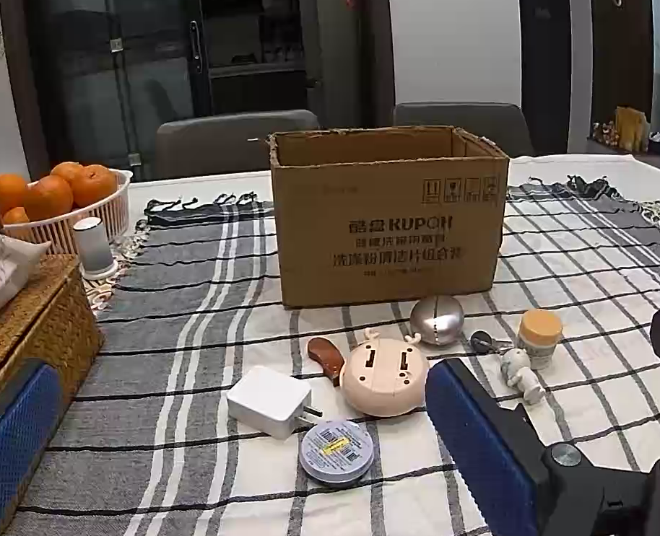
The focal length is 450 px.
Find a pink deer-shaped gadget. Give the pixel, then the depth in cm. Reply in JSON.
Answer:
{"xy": [384, 371], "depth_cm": 32.5}

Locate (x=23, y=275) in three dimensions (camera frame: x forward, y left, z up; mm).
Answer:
(303, 250, -11)

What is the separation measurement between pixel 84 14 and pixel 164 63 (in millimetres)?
421

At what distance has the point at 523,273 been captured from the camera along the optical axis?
19.78 inches

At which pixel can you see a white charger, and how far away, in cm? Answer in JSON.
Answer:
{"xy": [270, 402], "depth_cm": 31.3}

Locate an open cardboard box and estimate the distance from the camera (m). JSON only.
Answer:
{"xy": [391, 218], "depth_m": 0.410}

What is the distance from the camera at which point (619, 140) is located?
2404 millimetres

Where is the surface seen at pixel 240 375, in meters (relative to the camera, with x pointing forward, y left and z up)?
(0.368, 0.075, -0.093)

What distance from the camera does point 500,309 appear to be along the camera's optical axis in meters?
0.444

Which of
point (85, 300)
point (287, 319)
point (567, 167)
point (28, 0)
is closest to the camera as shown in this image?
point (85, 300)

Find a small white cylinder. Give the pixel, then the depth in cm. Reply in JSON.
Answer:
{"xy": [95, 247], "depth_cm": 49.6}

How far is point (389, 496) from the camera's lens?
264 mm

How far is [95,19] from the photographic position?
4.607ft

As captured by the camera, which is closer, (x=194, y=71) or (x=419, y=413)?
(x=419, y=413)

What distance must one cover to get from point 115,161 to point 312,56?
3.203 feet

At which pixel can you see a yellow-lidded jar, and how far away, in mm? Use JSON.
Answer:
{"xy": [539, 336], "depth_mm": 347}

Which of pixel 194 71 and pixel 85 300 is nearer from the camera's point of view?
pixel 85 300

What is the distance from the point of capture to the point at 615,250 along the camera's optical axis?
54.2 cm

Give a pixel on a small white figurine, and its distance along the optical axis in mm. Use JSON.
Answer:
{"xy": [520, 374], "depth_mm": 331}

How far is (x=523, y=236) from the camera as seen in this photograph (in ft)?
1.930

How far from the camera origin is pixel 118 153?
1.702 m

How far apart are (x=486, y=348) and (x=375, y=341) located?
11.2 cm

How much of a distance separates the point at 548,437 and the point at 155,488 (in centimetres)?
28.7
